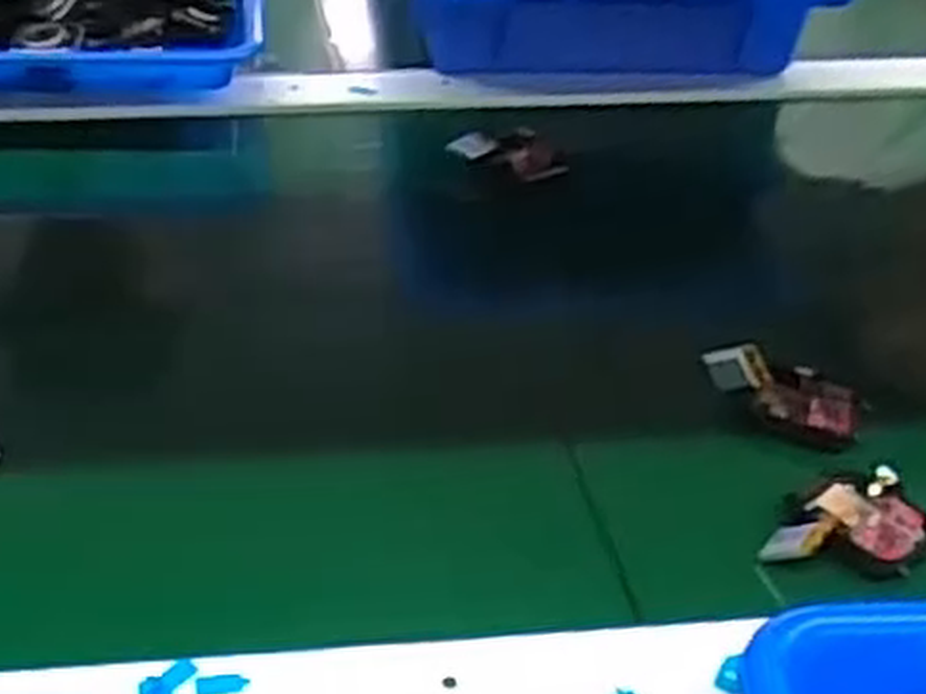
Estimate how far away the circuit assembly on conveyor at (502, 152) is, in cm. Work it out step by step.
Endpoints: (464, 134), (567, 171)
Real span ≈ 5.9 cm
Span in pixels = √((567 - 464)² + (171 - 134)²) = 109 px
Focal length ≈ 1240 px
Distance from the camera = focal length · real span / span in pixels = 1240 · 5.9 / 109 = 67.1 cm
